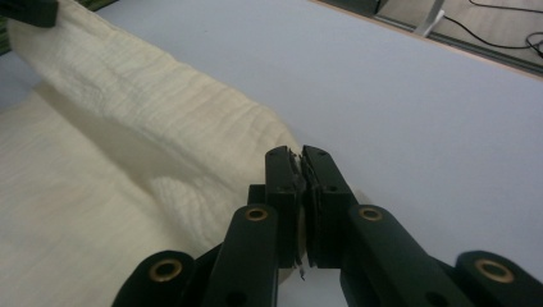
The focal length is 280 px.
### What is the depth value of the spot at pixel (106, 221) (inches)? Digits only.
8

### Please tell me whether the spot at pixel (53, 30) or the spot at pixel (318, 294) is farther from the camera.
spot at pixel (53, 30)

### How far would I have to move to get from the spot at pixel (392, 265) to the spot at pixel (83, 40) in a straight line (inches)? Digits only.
10

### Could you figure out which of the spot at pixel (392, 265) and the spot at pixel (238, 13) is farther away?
spot at pixel (238, 13)

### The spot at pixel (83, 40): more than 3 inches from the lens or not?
yes

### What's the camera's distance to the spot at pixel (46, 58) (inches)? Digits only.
8

